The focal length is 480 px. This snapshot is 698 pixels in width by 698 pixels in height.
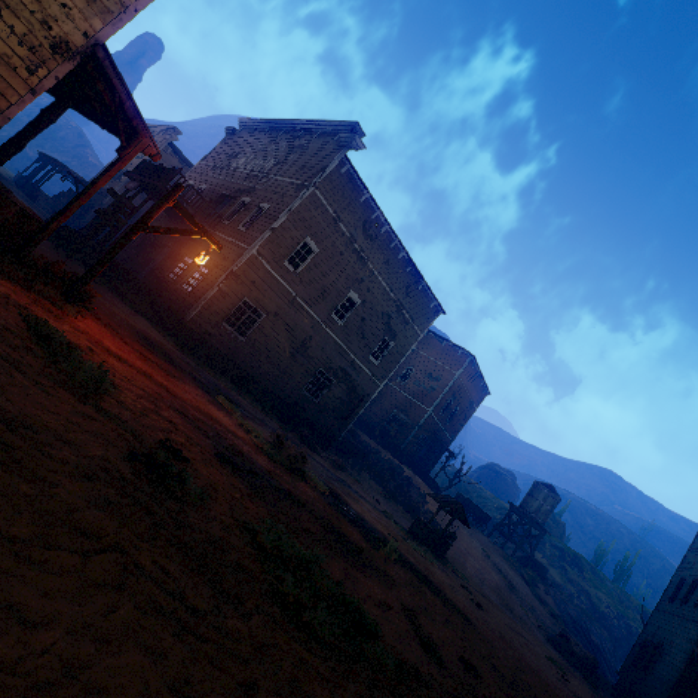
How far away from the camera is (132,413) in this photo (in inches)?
265

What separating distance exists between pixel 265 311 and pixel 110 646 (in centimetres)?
1992

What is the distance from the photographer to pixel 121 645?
274cm

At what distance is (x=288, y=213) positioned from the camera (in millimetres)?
20990

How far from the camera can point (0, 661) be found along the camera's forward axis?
2.14 meters

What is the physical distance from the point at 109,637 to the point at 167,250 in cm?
3246

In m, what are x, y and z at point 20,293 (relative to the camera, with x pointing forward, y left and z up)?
(8.19, 5.36, 0.95)

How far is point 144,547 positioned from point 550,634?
27790mm

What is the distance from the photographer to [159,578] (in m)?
3.56

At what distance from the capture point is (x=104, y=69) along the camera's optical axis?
8.96 m

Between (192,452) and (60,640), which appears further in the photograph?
(192,452)

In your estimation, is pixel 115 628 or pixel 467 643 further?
pixel 467 643

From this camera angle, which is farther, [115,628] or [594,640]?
[594,640]

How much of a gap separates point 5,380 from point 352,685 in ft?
13.6

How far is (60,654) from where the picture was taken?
2.36 metres

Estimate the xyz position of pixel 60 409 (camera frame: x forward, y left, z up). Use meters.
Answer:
(5.04, 2.88, -0.58)

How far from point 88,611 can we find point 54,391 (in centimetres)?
331

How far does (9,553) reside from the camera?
2753 mm

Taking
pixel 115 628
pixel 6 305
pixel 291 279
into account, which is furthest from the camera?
pixel 291 279

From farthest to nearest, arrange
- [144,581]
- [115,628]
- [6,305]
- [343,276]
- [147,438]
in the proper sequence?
[343,276] → [6,305] → [147,438] → [144,581] → [115,628]

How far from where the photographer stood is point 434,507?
3044cm

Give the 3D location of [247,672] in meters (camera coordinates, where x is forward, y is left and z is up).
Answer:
(3.31, 0.66, -2.13)

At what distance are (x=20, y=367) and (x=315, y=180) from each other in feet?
58.6
